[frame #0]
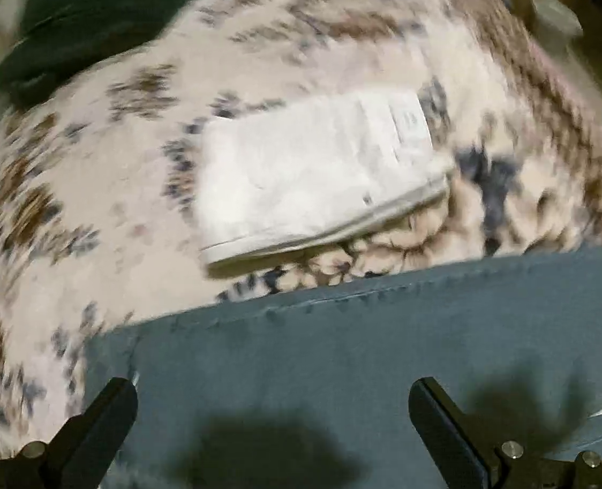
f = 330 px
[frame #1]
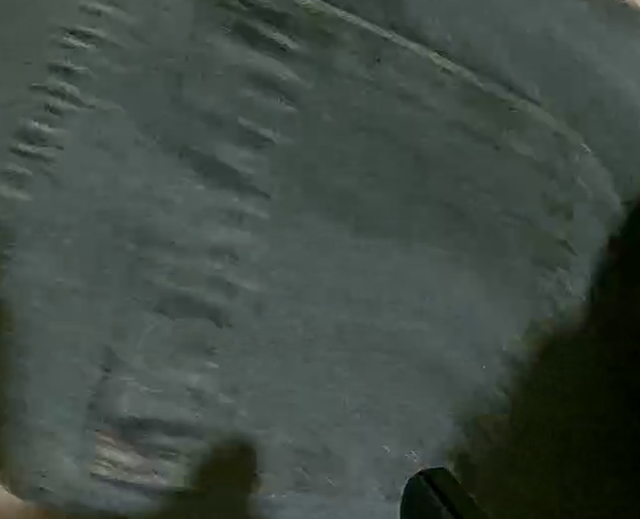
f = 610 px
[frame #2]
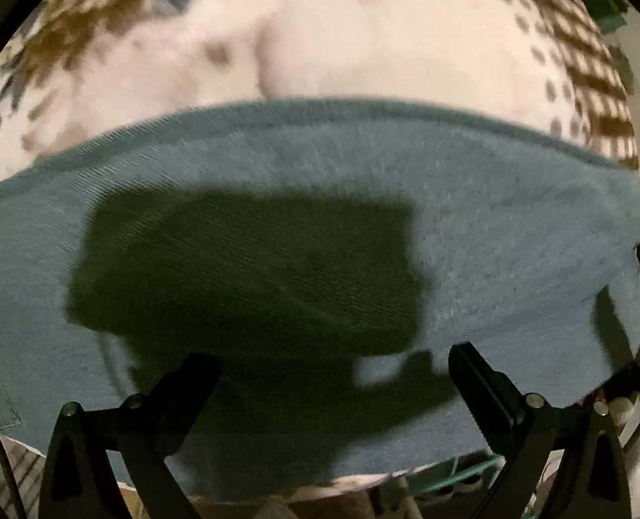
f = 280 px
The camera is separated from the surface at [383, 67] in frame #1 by 154 mm.
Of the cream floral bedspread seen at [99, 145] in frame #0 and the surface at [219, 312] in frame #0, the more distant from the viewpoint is the cream floral bedspread seen at [99, 145] in frame #0.
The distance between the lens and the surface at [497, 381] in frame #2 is 70 mm.
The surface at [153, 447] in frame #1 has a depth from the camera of 141 mm.
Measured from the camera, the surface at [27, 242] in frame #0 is 482 mm away.
